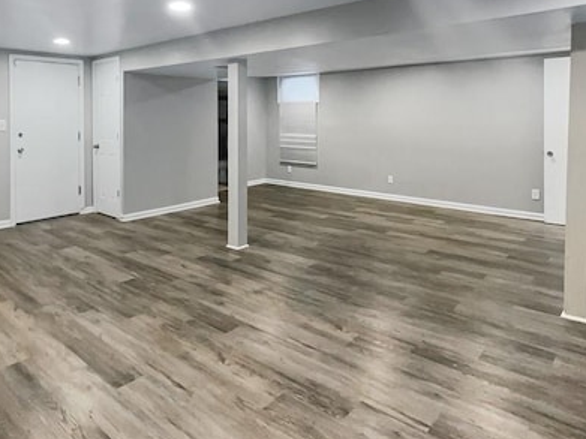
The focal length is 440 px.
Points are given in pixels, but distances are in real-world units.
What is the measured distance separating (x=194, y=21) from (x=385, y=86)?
4088mm

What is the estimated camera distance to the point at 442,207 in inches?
267

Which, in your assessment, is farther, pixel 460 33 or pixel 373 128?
pixel 373 128

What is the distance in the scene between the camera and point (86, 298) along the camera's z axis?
3369mm

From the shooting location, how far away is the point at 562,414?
2.27m

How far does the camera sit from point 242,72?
4488 mm

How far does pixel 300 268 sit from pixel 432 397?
1.95 metres

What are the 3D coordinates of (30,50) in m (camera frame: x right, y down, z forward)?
(-3.37, -2.18, 5.12)

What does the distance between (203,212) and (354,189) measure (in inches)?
110

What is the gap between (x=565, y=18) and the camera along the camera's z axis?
9.13 feet

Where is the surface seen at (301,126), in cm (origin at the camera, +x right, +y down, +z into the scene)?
(15, -181, 824)

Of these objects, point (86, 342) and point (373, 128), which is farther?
point (373, 128)

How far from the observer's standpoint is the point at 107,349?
8.76 feet

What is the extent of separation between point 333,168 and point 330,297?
4.71m

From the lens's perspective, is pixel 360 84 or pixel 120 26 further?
pixel 360 84

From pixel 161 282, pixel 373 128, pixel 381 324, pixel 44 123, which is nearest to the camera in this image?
pixel 381 324

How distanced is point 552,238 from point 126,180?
522cm

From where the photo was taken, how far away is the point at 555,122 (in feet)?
18.3

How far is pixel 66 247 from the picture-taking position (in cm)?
461

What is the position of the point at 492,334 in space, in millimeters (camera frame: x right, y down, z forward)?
(1261, 716, 3016)

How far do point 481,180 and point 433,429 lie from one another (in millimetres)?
4979

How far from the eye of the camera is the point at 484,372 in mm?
2597

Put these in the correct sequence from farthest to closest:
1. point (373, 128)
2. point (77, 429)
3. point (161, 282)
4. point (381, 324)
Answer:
1. point (373, 128)
2. point (161, 282)
3. point (381, 324)
4. point (77, 429)
